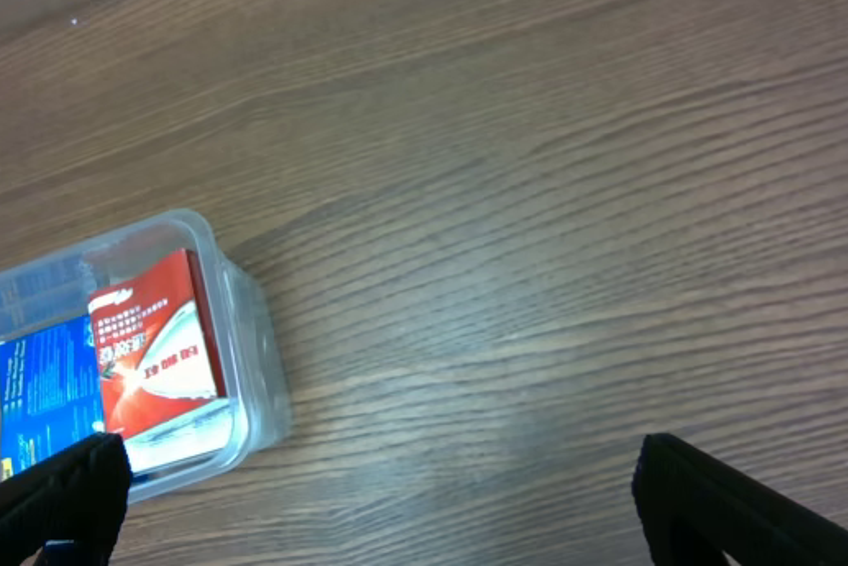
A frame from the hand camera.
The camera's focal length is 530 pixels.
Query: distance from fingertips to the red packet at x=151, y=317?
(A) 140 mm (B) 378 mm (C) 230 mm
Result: (C) 230 mm
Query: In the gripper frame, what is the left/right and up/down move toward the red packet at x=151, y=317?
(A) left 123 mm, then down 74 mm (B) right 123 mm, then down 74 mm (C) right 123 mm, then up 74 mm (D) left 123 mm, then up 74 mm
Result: (A) left 123 mm, then down 74 mm
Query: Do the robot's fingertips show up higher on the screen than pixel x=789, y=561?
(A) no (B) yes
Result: (B) yes
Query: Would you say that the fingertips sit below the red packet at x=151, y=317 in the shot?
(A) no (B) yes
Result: (B) yes
